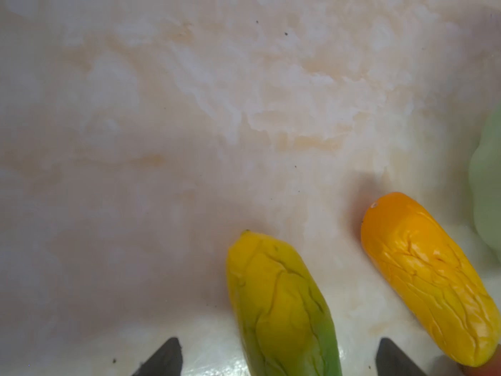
Q: Where should a highlight box go to cover the orange-yellow oblong fruit at <420, 261>, right or left?
Options: right | left
A: right
Q: To move the orange-yellow oblong fruit at <420, 261> onto the spot of the yellow-green oblong fruit at <282, 314> by the shortest path, which way does it go in the image, left or right?
Options: right | left
A: left
